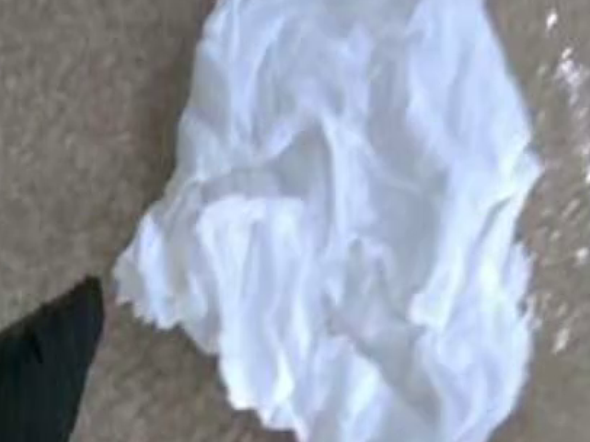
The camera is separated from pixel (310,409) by 17.2 cm.
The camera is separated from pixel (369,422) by 17.1 cm.
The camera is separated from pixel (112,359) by 18.9 cm.
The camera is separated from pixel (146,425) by 18.9 cm.
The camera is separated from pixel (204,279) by 16.8 cm.
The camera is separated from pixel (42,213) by 19.1 cm.
